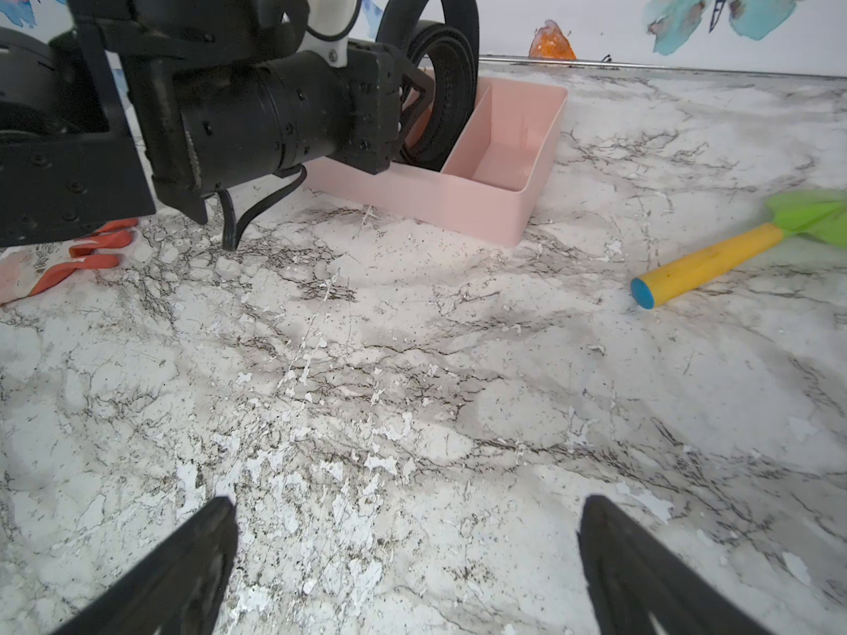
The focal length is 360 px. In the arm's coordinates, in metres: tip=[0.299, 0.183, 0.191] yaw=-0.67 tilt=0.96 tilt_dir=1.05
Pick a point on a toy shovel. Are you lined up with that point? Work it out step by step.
Toy shovel: pixel (713, 264)
Where the gripper would land if it went straight down: (450, 515)
Error right in the picture ≈ 0.205 m
Error up in the picture ≈ 0.156 m
Picture right, in the arm's axes = (cos(yaw), sin(yaw)) = (cos(-0.67), sin(-0.67)) = (0.784, -0.621)
Picture up, in the arm's axes = (-sin(yaw), cos(yaw)) = (0.621, 0.784)
Move = error right * picture right + error up * picture up = 0.205 * (0.784, -0.621) + 0.156 * (0.621, 0.784) = (0.258, -0.005) m
Goal = tip + move = (0.299, 0.183) + (0.258, -0.005) = (0.557, 0.178) m
Length of the move = sqrt(0.258^2 + (-0.005)^2) = 0.258 m
Lined up (within 0.02 m)? 0.258 >= 0.02, so no
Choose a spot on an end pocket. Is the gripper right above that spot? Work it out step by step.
End pocket: pixel (508, 143)
Where the gripper would land if it went straight down: (450, 515)
Error right in the picture ≈ 0.080 m
Error up in the picture ≈ 0.313 m
Picture right, in the arm's axes = (cos(yaw), sin(yaw)) = (cos(-0.67), sin(-0.67)) = (0.784, -0.621)
Picture up, in the arm's axes = (-sin(yaw), cos(yaw)) = (0.621, 0.784)
Move = error right * picture right + error up * picture up = 0.080 * (0.784, -0.621) + 0.313 * (0.621, 0.784) = (0.257, 0.196) m
Goal = tip + move = (0.299, 0.183) + (0.257, 0.196) = (0.556, 0.379) m
Length of the move = sqrt(0.257^2 + 0.196^2) = 0.323 m
Lined up (within 0.02 m)? 0.323 >= 0.02, so no
